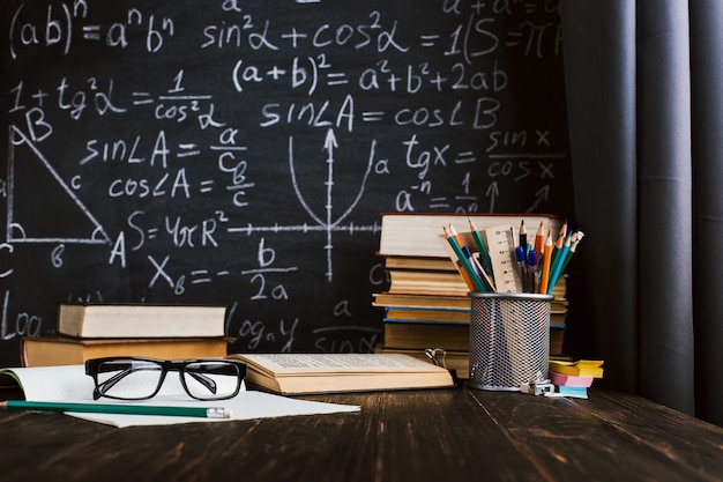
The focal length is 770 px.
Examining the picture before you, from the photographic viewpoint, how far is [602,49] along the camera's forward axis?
4.34 feet

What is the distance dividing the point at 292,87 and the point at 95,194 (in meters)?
0.50

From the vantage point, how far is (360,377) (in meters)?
1.05

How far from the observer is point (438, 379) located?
111cm

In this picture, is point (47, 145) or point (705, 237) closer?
point (705, 237)

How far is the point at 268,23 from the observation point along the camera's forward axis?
1706 mm

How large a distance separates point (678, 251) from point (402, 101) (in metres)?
0.71

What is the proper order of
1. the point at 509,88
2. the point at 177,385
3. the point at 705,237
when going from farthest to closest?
the point at 509,88
the point at 705,237
the point at 177,385

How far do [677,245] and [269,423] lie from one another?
0.73m

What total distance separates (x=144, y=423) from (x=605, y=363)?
84 centimetres

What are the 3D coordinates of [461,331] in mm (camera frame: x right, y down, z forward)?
(171, 155, 1320)

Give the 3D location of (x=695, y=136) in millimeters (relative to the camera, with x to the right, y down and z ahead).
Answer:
(536, -167, 1233)

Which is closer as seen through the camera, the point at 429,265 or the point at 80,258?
the point at 429,265

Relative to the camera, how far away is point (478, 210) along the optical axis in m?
1.63

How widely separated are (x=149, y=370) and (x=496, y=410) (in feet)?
1.34

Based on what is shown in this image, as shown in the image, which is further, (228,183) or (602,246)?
(228,183)

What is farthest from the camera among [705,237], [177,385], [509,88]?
[509,88]

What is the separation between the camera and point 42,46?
5.77ft

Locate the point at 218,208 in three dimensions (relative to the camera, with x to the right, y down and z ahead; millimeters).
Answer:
(-311, -71, 1680)

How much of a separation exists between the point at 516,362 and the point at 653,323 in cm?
25

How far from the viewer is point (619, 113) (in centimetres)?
128

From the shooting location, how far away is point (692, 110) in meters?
1.24

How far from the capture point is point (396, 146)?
1660 millimetres
